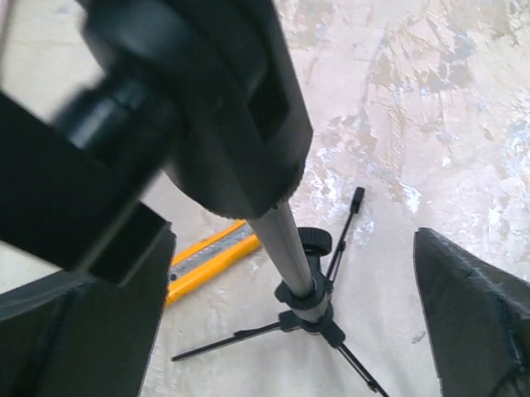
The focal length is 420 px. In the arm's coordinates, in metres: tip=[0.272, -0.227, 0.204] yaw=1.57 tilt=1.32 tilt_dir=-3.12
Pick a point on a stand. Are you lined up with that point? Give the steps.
Stand: at (323, 324)
Where the gripper would land, going straight down: (330, 314)
Error right in the image ≈ 0.001 m
Error up in the image ≈ -0.016 m
Image right, in the arm's axes = (cos(yaw), sin(yaw)) = (cos(1.57), sin(1.57)) = (0.001, 1.000)
Image up, in the arm's axes = (-sin(yaw), cos(yaw)) = (-1.000, 0.001)
Move = error right × image right + error up × image up = 0.001 × (0.001, 1.000) + (-0.016) × (-1.000, 0.001) = (0.016, 0.001) m
Goal = tip + move = (0.272, -0.227) + (0.016, 0.001) = (0.288, -0.226) m
Distance to move = √(0.016² + 0.001²) = 0.016 m
Lined up (within 0.02 m)? 0.016 < 0.02, so yes
